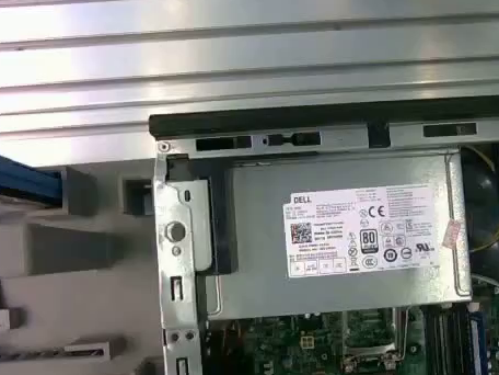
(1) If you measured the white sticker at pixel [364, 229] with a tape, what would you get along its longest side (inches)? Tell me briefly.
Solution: The maximum extent of the white sticker at pixel [364, 229] is roughly 3.0 in.
